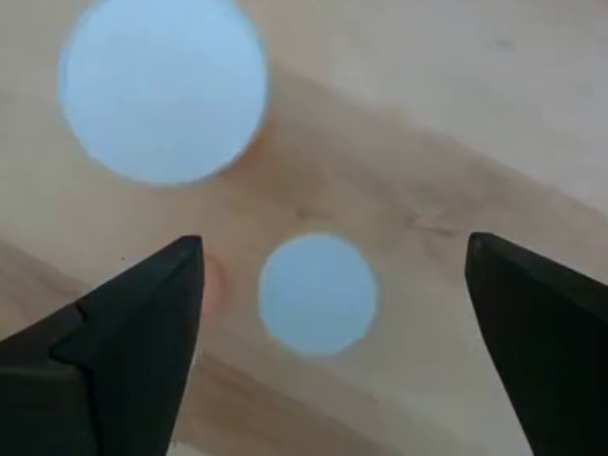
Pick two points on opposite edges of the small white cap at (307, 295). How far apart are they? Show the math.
Real span ≈ 2.6 cm
Edge pixels: (259, 295), (376, 295)
Span in the image = 376 - 259 = 117 px
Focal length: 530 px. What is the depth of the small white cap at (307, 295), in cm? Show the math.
Depth = focal length · real span / span in the image = 530 · 2.6 / 117 = 11.8 cm
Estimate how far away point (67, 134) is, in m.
0.19
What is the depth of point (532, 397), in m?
0.08
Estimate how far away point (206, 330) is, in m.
0.18
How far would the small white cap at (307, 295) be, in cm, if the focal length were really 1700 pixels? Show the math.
Depth = focal length · real span / span in the image = 1700 · 2.6 / 117 = 37.8 cm
